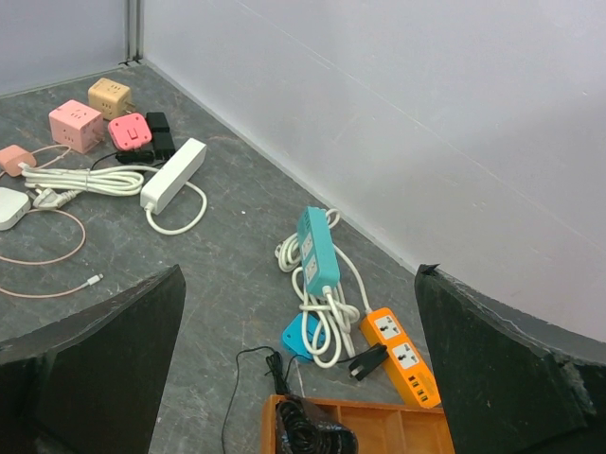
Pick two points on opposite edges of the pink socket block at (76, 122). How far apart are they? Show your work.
Physical size ≈ 7.5 cm
Opposite edges: (66, 144), (85, 105)
Apparent size = √((85 - 66)² + (144 - 105)²) = 43 px
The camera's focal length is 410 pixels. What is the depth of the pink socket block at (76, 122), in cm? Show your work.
Depth = focal length × physical size / apparent size = 410 × 7.5 / 43 = 71.5 cm
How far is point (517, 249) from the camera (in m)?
0.66
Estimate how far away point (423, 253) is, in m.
0.77
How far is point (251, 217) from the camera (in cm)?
73.4
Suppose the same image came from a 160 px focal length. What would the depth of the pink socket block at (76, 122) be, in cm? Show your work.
Depth = focal length × physical size / apparent size = 160 × 7.5 / 43 = 27.9 cm
